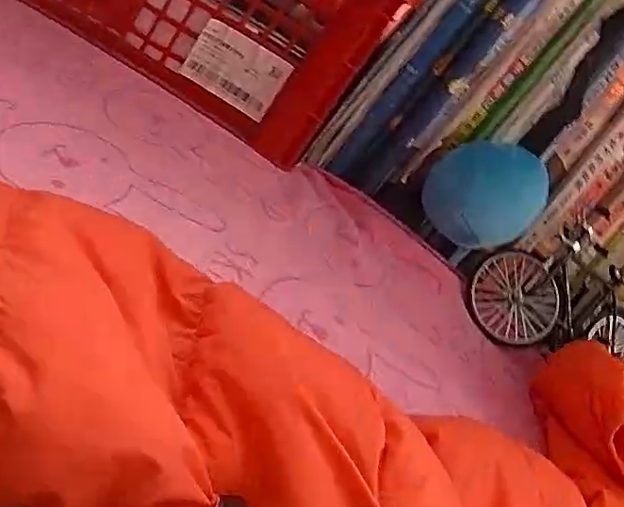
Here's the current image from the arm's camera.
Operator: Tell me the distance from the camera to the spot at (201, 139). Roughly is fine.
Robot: Approximately 387 millimeters.
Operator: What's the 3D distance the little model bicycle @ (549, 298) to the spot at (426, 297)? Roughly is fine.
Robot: About 91 millimeters.
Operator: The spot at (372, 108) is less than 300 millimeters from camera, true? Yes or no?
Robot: No
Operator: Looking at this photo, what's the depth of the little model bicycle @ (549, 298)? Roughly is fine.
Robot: Estimated at 440 millimeters.
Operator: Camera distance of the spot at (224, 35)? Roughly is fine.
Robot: 403 millimeters.
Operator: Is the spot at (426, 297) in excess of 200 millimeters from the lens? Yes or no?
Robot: Yes
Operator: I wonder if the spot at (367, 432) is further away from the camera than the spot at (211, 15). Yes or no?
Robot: No
